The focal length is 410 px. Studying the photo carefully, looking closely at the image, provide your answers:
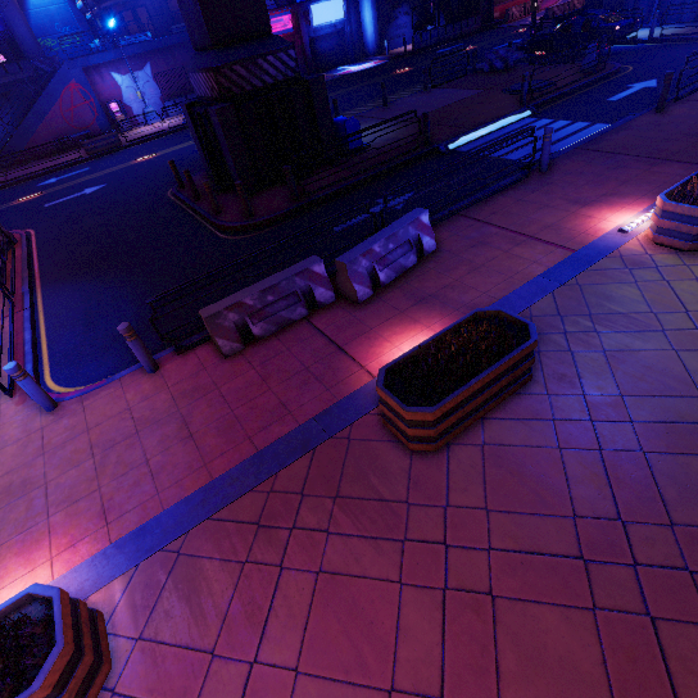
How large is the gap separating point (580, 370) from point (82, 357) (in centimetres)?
955

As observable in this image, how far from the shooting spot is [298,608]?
13.5ft

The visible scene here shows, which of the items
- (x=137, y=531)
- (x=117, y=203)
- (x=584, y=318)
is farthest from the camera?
(x=117, y=203)

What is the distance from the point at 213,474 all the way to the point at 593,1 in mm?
37671

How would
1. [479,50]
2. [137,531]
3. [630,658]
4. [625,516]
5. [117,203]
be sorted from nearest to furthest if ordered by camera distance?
[630,658] → [625,516] → [137,531] → [117,203] → [479,50]

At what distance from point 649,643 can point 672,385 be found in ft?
10.7

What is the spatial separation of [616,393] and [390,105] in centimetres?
2022

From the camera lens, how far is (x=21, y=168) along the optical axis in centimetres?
2729

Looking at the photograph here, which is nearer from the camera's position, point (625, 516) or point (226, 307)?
point (625, 516)

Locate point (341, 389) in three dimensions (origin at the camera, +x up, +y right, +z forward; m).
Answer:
(-0.65, -0.11, 6.43)

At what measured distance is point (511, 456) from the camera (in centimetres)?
502

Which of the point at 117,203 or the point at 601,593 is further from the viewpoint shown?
the point at 117,203

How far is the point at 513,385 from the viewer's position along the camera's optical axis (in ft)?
18.3

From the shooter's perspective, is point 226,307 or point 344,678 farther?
point 226,307

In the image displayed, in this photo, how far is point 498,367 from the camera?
5066 mm

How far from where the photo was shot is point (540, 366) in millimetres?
6049

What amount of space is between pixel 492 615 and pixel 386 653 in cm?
105

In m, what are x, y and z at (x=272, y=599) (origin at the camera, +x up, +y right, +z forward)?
(-2.65, -0.80, 4.24)

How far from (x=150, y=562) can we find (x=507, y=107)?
63.4 feet

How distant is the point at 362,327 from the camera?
7540mm

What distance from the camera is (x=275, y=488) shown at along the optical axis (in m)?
5.27

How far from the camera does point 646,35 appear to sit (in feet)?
73.9

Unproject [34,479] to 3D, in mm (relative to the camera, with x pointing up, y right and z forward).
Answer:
(-1991, -4788, 6149)
